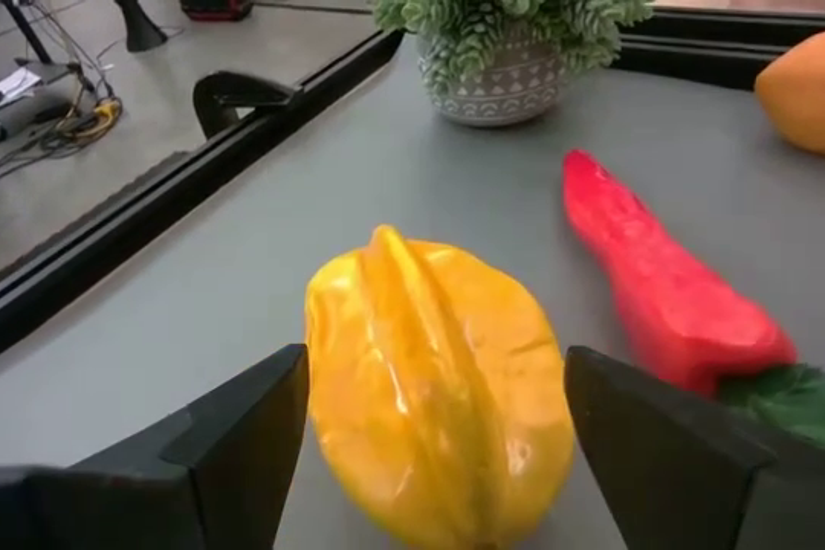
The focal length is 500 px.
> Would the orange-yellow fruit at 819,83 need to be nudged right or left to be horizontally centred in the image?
left
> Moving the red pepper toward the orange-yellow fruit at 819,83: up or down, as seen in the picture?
up
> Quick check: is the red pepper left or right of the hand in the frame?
right
